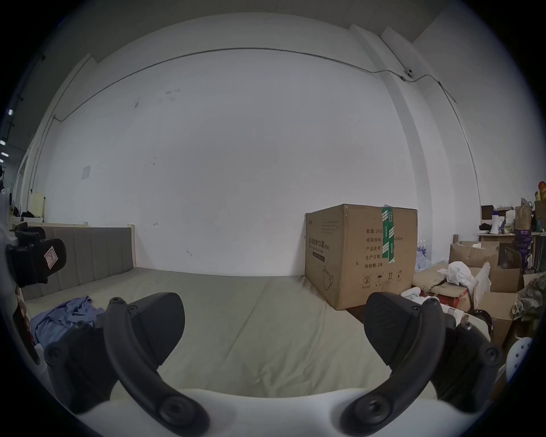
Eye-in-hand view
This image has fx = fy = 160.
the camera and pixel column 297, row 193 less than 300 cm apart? Yep
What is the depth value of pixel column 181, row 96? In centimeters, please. It's 121.9 cm away.
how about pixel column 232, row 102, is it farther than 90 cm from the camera Yep
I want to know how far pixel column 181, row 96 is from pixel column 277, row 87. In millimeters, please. It's about 1042 mm.
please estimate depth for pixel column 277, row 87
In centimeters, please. It's roughly 132.1 cm from the lens.
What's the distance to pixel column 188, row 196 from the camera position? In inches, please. 47.0 in, roughly.
